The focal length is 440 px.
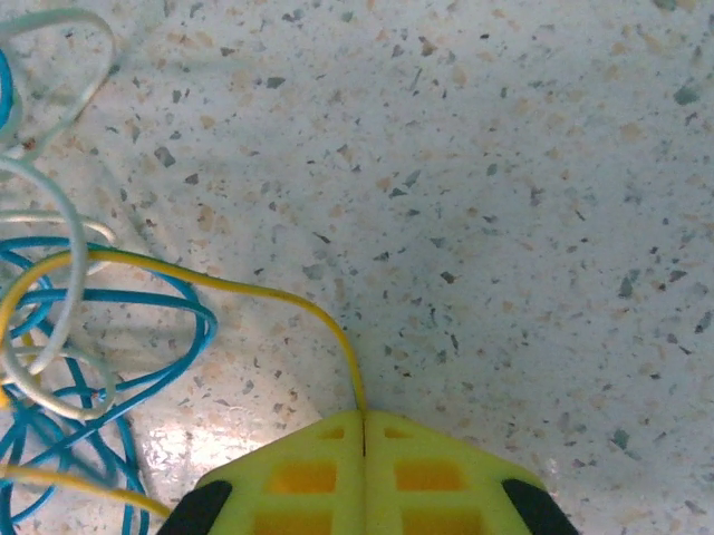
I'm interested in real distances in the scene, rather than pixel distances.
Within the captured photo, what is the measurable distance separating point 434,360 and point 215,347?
4.8 cm

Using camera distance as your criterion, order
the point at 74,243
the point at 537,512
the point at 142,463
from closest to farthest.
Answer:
1. the point at 537,512
2. the point at 74,243
3. the point at 142,463

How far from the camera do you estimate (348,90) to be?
0.086 metres

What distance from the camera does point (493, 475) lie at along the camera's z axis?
0.065 metres

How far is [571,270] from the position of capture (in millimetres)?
86

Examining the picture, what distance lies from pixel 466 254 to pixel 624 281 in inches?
1.22

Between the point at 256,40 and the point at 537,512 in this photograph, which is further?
the point at 256,40

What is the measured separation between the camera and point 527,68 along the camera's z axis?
8.2cm

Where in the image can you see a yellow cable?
(224, 283)

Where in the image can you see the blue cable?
[134,298]

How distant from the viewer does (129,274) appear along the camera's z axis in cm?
9.7

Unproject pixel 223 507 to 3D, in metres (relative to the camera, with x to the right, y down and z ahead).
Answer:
(-0.018, 0.032, 0.059)

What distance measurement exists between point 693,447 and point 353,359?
7.1cm

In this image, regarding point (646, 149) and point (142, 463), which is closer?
point (646, 149)

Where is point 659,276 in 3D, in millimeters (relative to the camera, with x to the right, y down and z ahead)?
(59, 1, 84)

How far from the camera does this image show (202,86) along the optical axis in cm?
8.9

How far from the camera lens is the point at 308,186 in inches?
3.53

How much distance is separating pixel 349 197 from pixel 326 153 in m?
0.010

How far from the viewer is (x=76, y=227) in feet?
0.269
